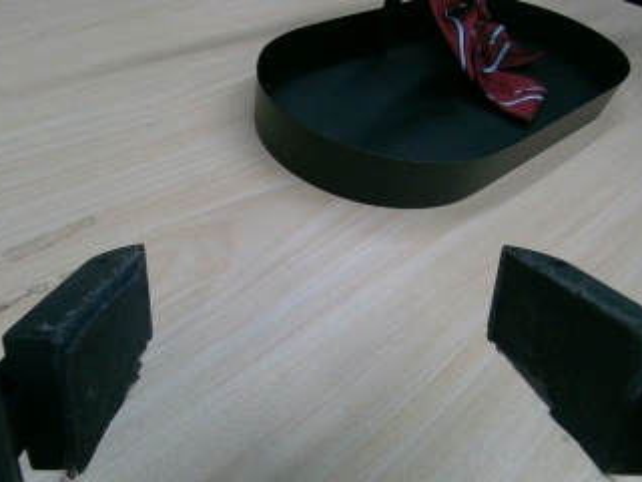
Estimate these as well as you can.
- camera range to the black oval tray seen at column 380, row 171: 21.4 cm.
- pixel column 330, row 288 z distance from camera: 18.9 cm.
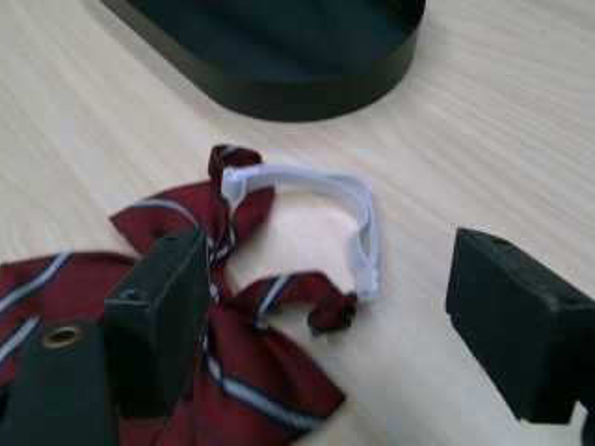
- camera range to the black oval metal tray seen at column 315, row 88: 20.9 cm.
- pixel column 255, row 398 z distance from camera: 14.4 cm.
